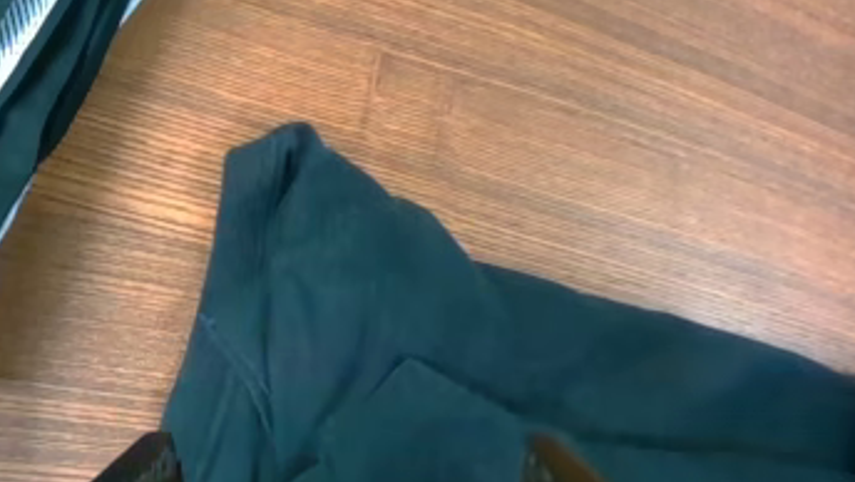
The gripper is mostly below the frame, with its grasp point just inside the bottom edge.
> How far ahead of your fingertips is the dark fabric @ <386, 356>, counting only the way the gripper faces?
18.8 centimetres
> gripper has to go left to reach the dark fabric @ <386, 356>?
No
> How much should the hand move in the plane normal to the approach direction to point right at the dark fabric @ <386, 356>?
Right by 1.2 centimetres, down by 13.0 centimetres
